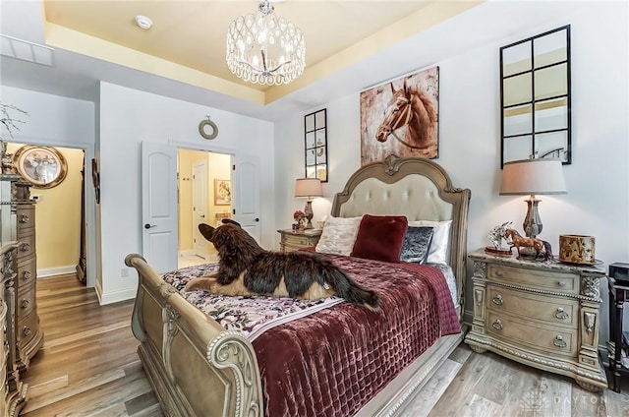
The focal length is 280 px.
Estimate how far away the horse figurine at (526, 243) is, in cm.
217.4
